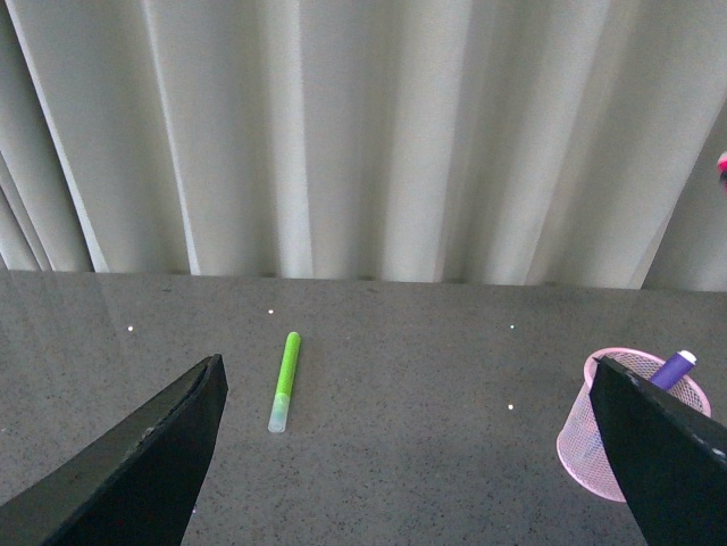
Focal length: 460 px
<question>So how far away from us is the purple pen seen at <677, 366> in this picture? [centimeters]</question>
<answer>It's 32.5 centimeters away.</answer>
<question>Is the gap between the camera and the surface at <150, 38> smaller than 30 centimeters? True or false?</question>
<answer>False</answer>
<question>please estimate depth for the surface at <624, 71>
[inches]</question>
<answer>Estimated at 20.6 inches.</answer>
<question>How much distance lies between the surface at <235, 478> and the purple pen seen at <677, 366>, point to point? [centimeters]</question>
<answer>Around 35.9 centimeters.</answer>
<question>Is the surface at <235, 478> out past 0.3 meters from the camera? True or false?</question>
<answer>True</answer>
